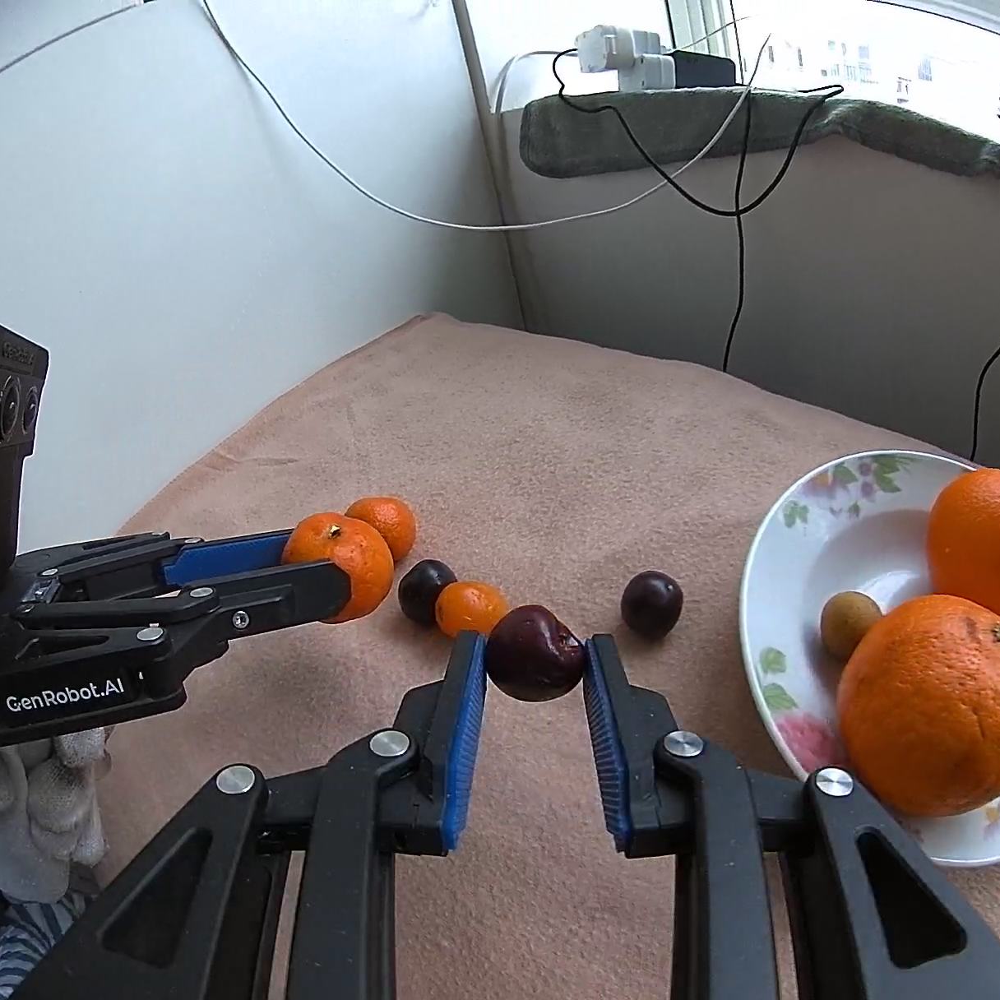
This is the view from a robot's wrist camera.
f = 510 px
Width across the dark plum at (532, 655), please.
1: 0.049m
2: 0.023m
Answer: 2
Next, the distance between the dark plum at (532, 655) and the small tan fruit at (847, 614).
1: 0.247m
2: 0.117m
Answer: 2
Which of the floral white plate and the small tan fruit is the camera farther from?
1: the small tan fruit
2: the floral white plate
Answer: 2
